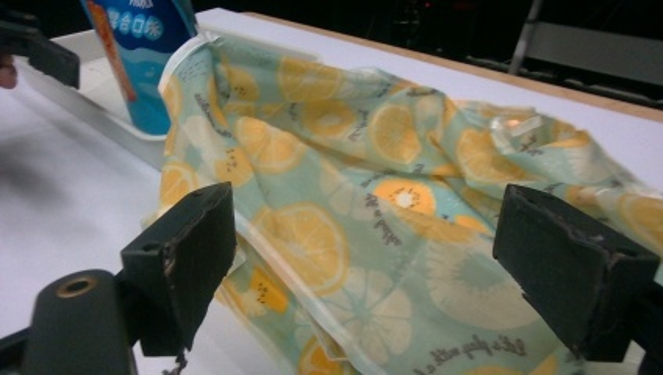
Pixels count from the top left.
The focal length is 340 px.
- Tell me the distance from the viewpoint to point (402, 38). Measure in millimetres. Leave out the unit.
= 1853
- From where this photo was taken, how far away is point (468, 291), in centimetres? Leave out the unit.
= 13.5
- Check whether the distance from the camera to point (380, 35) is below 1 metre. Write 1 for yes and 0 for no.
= 0
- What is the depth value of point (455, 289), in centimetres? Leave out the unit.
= 13.6
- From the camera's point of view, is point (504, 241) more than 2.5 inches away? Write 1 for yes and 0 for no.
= 1
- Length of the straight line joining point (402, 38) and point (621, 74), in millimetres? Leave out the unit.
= 990
